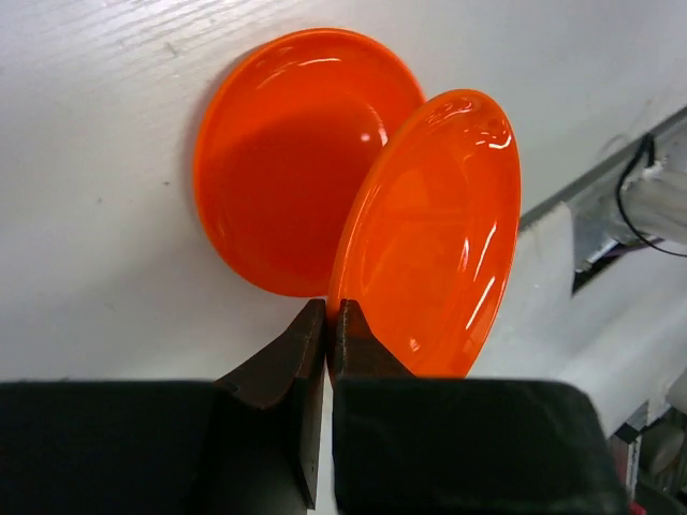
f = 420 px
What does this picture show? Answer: A dark two-fingered gripper holds a shiny orange dish by its edge, with another orange dish lying on a pale surface below.
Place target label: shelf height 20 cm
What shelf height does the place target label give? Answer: 20 cm
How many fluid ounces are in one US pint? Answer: There are 16 US fluid ounces in one US pint.
camera to the orange plate at pixel [435, 236] distance pls
I need it in millimetres. No need to be exact. Just the number. Answer: 200
Which has the larger distance to the camera, the point at [624, 218] or the point at [344, 45]? Answer: point at [624, 218]
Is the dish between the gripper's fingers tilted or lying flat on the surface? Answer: It is tilted.
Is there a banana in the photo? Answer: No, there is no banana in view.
